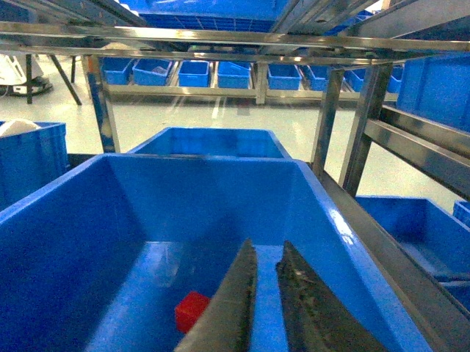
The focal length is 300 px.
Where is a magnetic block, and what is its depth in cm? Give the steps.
Location: (192, 310)
Edges: (176, 327), (200, 294)
Span in pixels = sqrt((200 - 176)^2 + (327 - 294)^2) = 41 px
Real span: about 4.9 cm
Depth = focal length * real span / span in pixels = 300 * 4.9 / 41 = 35.9 cm
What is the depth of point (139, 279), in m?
0.462
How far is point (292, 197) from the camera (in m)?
0.509
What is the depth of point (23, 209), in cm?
31.2
